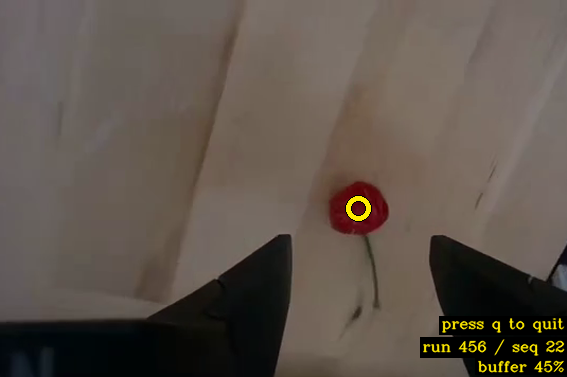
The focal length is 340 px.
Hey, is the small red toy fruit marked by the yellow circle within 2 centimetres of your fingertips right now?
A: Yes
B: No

B

